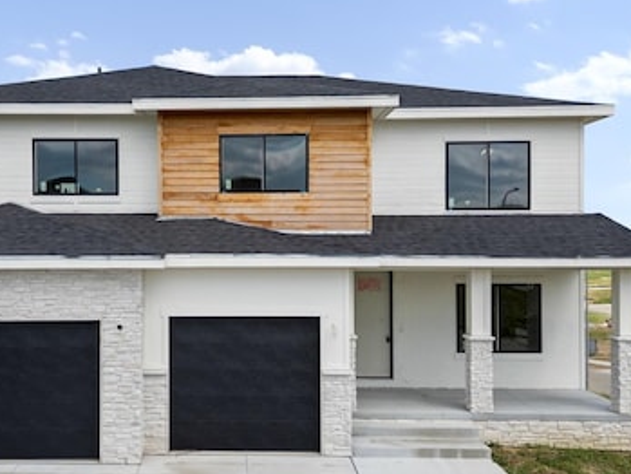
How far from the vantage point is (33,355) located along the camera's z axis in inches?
411

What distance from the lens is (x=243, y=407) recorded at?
1130cm

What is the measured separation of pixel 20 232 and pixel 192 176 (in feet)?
12.3

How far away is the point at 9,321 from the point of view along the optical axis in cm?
1036

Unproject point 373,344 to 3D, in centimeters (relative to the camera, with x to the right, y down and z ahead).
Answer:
(127, 245, 1496)

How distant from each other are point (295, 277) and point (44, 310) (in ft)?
14.5

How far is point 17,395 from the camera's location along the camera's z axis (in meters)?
10.4

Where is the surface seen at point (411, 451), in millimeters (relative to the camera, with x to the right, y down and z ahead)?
(1639, 3760, 11581)

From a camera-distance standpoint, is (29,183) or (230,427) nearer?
(230,427)

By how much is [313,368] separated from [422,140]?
660cm

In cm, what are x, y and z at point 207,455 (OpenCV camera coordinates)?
(-191, 383, 1107)

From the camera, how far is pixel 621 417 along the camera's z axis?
13008mm

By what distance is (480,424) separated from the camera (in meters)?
12.5

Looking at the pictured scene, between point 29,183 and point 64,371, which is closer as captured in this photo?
point 64,371

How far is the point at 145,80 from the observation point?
16.1m

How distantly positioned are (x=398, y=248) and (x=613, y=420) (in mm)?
5139

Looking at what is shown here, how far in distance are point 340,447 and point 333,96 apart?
22.2ft

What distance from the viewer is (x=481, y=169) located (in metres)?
15.7

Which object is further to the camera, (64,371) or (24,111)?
(24,111)

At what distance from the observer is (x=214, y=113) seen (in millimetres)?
13259

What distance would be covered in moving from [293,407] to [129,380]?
295 centimetres
